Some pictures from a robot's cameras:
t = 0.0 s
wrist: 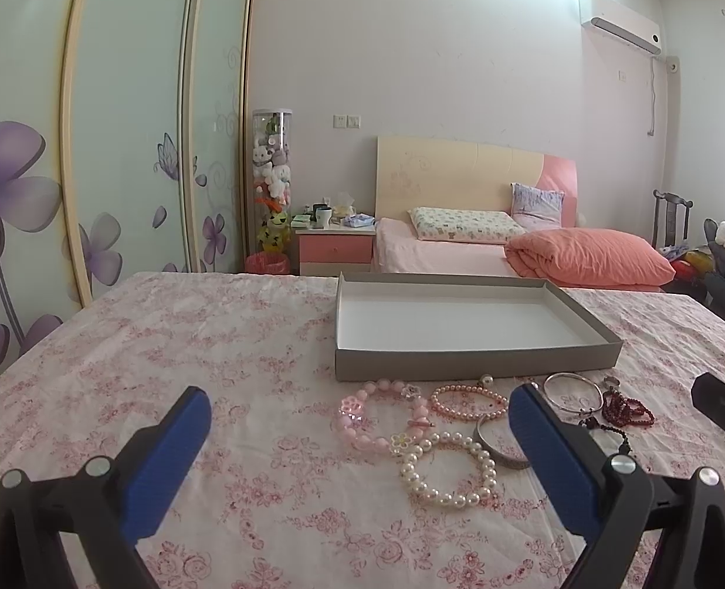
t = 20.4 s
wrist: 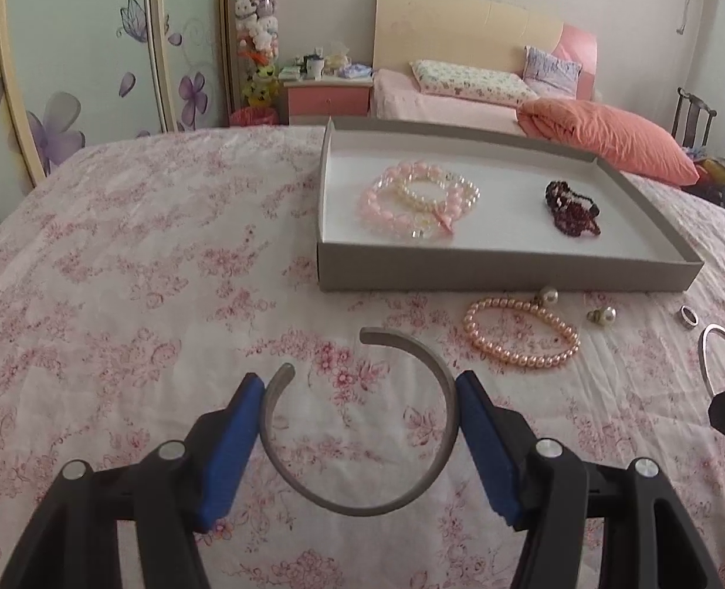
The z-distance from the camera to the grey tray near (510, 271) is 0.20 m.
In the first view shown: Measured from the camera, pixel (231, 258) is 2.12 m away.
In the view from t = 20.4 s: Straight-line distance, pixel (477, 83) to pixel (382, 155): 1.61 m.
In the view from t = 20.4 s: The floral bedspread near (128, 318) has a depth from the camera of 0.18 m.
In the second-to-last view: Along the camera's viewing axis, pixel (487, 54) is 1.97 m out.
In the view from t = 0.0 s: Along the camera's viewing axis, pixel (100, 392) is 0.27 m out.
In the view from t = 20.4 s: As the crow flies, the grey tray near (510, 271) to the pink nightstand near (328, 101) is 1.82 m.
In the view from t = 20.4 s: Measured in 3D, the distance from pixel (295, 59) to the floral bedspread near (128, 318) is 2.15 m.
